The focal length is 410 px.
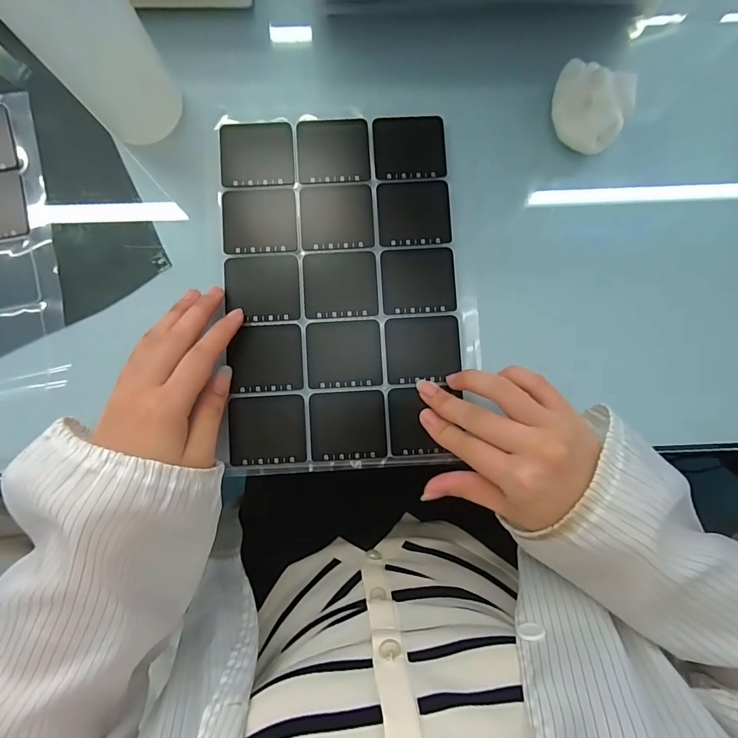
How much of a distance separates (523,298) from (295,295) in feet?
1.212

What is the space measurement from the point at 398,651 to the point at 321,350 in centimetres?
20.8

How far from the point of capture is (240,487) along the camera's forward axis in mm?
515

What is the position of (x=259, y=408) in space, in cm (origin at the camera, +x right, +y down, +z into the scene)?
(-8.1, 2.9, 30.2)

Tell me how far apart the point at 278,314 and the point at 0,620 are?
0.245 meters

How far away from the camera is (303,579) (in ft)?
1.350

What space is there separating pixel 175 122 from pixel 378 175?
0.162m

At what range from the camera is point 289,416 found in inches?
11.89

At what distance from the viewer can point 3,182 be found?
30.9 centimetres

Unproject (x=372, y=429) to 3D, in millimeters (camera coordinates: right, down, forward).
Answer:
(2, 45, 303)

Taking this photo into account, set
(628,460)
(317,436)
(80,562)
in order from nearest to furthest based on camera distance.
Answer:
(80,562), (628,460), (317,436)

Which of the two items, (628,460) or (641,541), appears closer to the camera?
(641,541)

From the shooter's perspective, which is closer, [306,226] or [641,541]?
[641,541]

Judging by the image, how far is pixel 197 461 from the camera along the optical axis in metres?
0.261

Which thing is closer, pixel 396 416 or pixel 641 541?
pixel 641 541

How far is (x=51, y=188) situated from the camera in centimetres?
31.4

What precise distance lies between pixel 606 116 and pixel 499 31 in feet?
0.396

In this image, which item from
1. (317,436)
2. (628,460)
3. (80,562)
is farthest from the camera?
(317,436)

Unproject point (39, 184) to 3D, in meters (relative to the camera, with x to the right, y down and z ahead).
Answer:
(-0.251, -0.141, 0.313)

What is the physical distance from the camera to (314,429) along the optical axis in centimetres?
30.2

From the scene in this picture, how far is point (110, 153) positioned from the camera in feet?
1.040

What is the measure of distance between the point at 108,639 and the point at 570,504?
0.919 ft

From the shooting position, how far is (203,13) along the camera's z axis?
1.043ft
